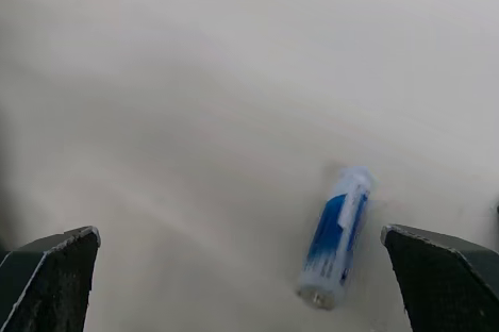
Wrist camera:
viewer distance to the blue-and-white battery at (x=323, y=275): 12.4 centimeters
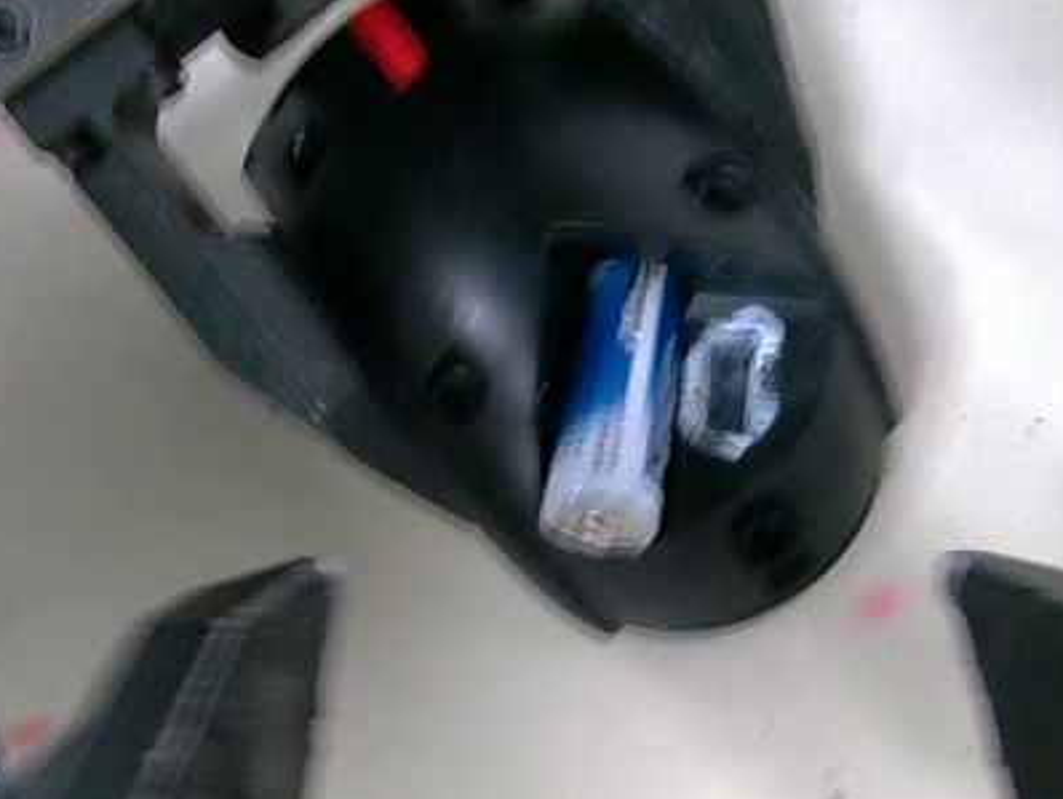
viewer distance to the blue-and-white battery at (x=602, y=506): 12.7 centimeters
